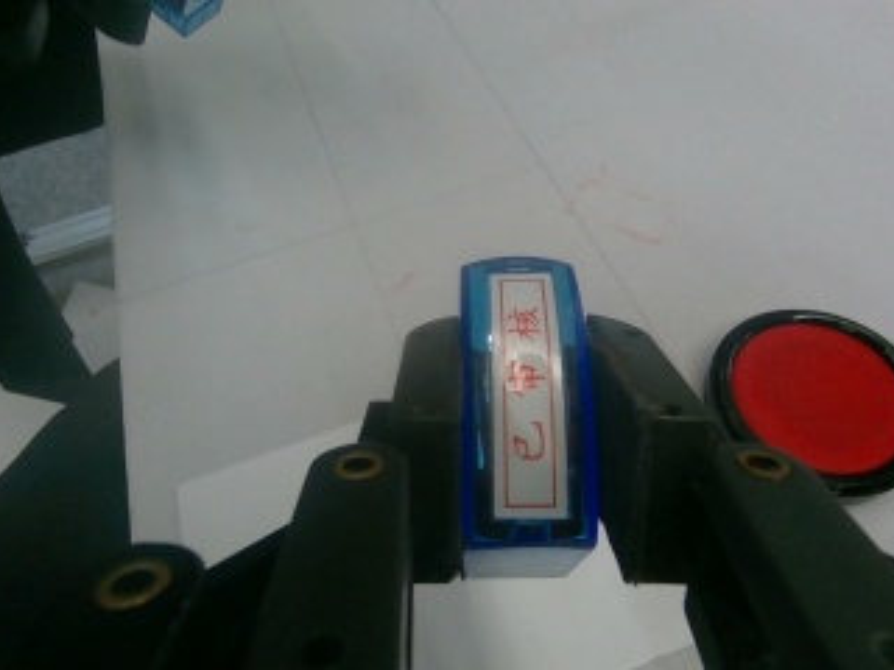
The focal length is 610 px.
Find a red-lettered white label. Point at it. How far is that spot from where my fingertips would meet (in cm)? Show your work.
Where the fingertips would meet: pixel (515, 380), depth ≈ 11.2 cm
Red-lettered white label: pixel (523, 325), depth ≈ 9.2 cm
Forward = object depth − fingertip depth = 9.2 − 11.2 = -2.0 cm
Right of the fingertips ≈ 0.0 cm
Down from the fingertips ≈ -1.0 cm
Distance = √(forward² + right² + down²) = √((-2.0)² + 0.0² + (-1.0)²) = 2.2 cm
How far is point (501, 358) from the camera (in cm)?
9.0
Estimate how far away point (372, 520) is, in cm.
6.2
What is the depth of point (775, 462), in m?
0.07
